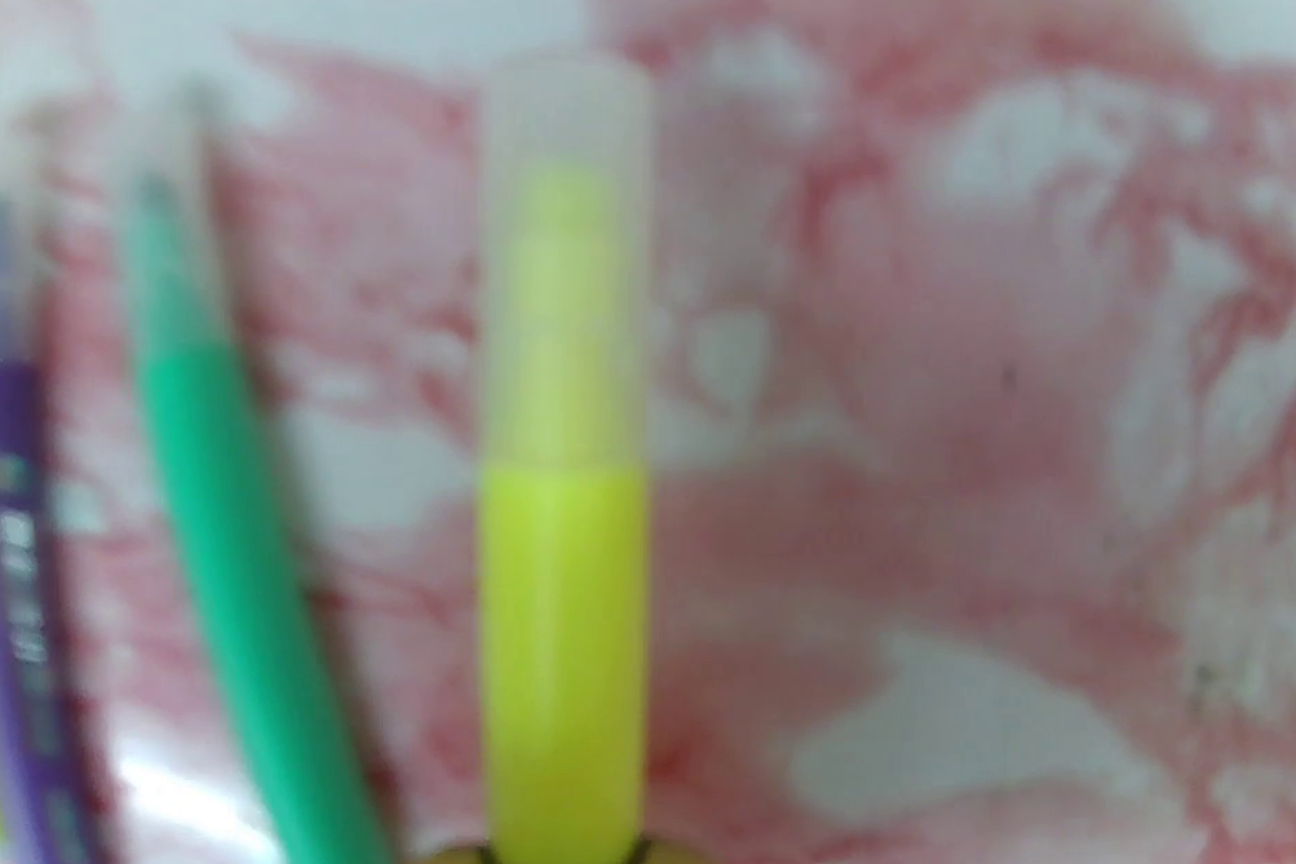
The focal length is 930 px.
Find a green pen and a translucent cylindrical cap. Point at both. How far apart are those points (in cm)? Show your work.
Green pen: pixel (289, 725), depth ≈ 11.2 cm
Translucent cylindrical cap: pixel (565, 123), depth ≈ 7.2 cm
Offset across the image ≈ 7.2 cm
Depth offset = 11.2 - 7.2 = 4.0 cm
Total distance = √(offset across the image² + depth offset²) = √(7.2² + 4.0²) = 8.2 cm
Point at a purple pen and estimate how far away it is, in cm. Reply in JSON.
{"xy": [2, 533], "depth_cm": 11.2}
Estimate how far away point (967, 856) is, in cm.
12.2
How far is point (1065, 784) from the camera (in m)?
0.12
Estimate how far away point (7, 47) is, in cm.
12.2
